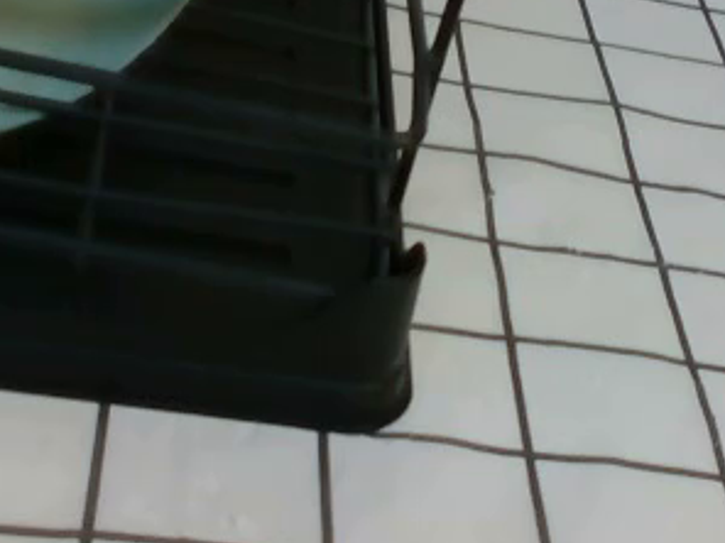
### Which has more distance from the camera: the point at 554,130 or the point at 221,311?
Probably the point at 554,130.

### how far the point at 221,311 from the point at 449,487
Estimated: 6.3 centimetres.

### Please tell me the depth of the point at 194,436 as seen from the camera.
That's 31.3 centimetres.

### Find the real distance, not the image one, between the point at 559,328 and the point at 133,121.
Around 11.7 centimetres.

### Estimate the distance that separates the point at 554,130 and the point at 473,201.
My estimate is 4.7 centimetres.

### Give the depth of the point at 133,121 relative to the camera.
The depth is 32.6 centimetres.

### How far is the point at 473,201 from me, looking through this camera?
39.6 centimetres, roughly.

